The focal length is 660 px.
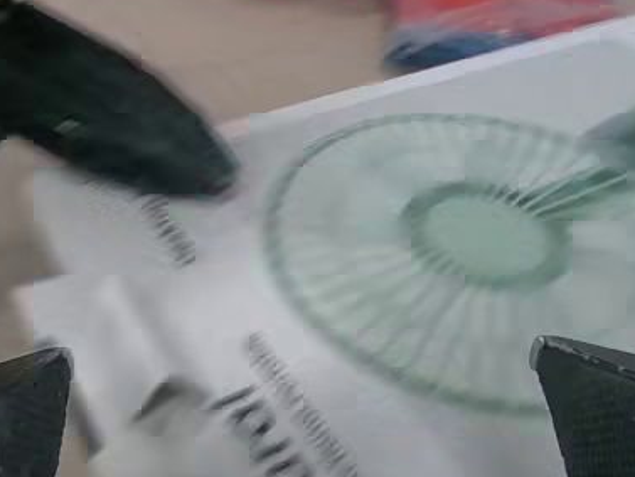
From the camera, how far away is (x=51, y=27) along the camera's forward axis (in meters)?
0.180

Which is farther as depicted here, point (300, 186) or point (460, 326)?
point (300, 186)

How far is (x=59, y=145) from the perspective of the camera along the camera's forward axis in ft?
0.572

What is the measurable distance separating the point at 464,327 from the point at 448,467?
3.7cm

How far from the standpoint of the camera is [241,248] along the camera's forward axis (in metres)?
0.167

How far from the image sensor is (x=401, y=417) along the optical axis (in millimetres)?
132

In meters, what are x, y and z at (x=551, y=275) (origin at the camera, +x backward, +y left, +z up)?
(-0.166, -0.057, -0.010)

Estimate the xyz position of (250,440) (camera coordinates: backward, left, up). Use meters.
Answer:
(-0.124, 0.013, -0.040)

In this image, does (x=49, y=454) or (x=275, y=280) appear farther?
(x=275, y=280)

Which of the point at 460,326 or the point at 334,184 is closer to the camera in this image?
the point at 460,326

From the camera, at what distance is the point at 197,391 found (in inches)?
5.17

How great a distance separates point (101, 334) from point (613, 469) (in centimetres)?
10.4

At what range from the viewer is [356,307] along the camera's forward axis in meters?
0.154

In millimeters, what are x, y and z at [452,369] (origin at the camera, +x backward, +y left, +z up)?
(-142, -29, -28)

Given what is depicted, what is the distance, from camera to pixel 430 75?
243 mm

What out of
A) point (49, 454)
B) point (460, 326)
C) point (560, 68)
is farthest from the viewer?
point (560, 68)

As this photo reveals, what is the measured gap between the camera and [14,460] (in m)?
0.072

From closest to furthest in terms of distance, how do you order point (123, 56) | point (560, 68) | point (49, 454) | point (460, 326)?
point (49, 454) → point (460, 326) → point (123, 56) → point (560, 68)

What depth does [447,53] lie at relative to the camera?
0.398 meters

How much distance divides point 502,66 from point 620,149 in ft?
0.191

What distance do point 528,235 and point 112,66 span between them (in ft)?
0.394

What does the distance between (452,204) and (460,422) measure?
7.1cm
